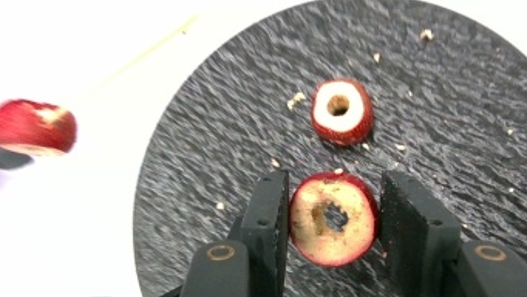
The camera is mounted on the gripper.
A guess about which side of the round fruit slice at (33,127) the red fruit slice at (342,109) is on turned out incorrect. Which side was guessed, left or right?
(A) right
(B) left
(B) left

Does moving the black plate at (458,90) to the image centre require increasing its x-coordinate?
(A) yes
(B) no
(B) no

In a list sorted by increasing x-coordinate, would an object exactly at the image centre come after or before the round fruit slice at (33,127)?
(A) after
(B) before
(A) after

